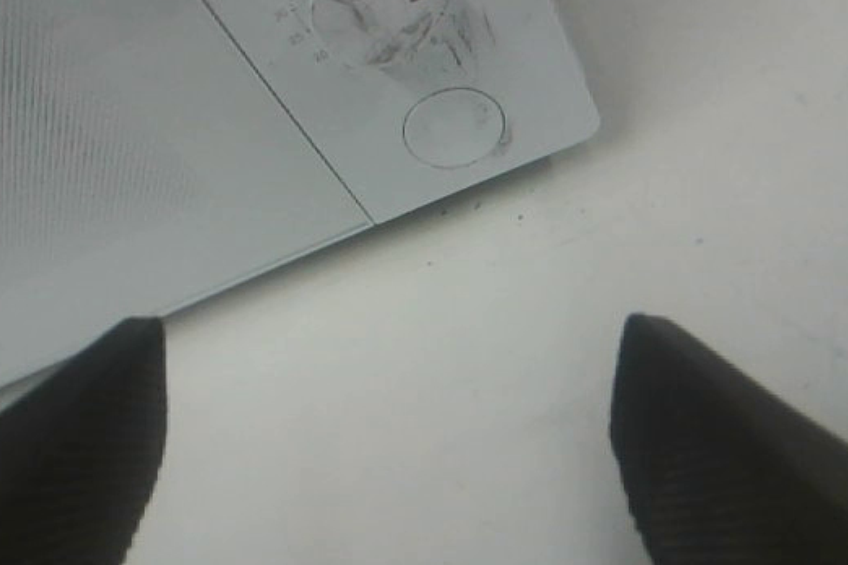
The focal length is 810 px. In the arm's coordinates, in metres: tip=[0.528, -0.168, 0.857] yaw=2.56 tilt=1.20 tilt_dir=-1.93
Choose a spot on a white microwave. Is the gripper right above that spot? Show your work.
White microwave: at (190, 44)
Spot straight below the gripper: below the picture
Offset right in the picture ≈ -0.076 m
Offset up in the picture ≈ 0.144 m
Picture right, in the arm's axes = (cos(yaw), sin(yaw)) = (cos(2.56), sin(2.56)) = (-0.836, 0.549)
Picture up, in the arm's axes = (-sin(yaw), cos(yaw)) = (-0.549, -0.836)
Move = offset right × picture right + offset up × picture up = -0.076 × (-0.836, 0.549) + 0.144 × (-0.549, -0.836) = (-0.016, -0.162) m
New position = tip + move = (0.528, -0.168) + (-0.016, -0.162) = (0.512, -0.330) m
Distance to move = √((-0.016)² + (-0.162)²) = 0.163 m
Lined up (within 0.02 m)? 0.163 ≥ 0.02, so no
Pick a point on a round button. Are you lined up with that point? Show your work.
Round button: at (454, 125)
Spot straight below the gripper: below the picture
Offset right in the picture ≈ -0.019 m
Offset up in the picture ≈ 0.145 m
Picture right, in the arm's axes = (cos(yaw), sin(yaw)) = (cos(2.56), sin(2.56)) = (-0.836, 0.549)
Picture up, in the arm's axes = (-sin(yaw), cos(yaw)) = (-0.549, -0.836)
Move = offset right × picture right + offset up × picture up = -0.019 × (-0.836, 0.549) + 0.145 × (-0.549, -0.836) = (-0.064, -0.132) m
New position = tip + move = (0.528, -0.168) + (-0.064, -0.132) = (0.464, -0.300) m
Distance to move = √((-0.064)² + (-0.132)²) = 0.147 m
Lined up (within 0.02 m)? 0.147 ≥ 0.02, so no
